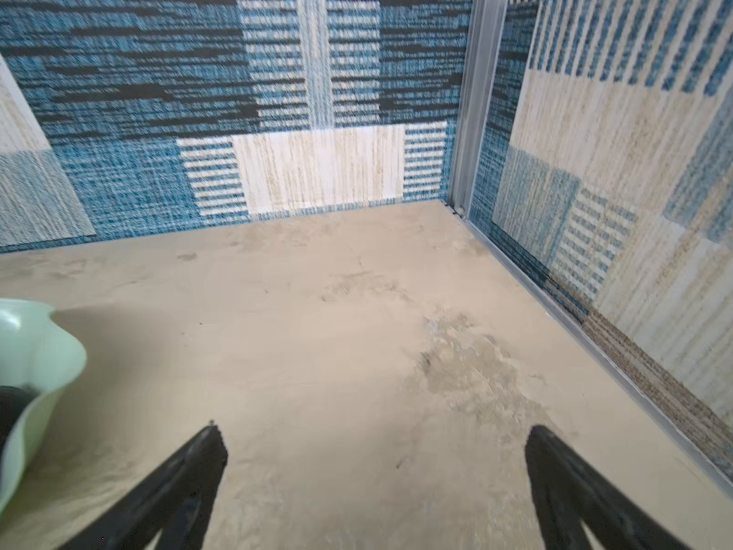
Along the camera's viewing axis, the spot at (x=89, y=19) is 34.4 cm out.
In camera coordinates, the spot at (x=267, y=305) has a depth of 32.5 cm.
From where the picture was taken, the spot at (x=312, y=213) is about 52.1 cm away.
Going straight from the spot at (x=476, y=425) to the spot at (x=89, y=19) covers 54.4 cm.
The picture puts the spot at (x=641, y=198) at a depth of 26.8 cm.
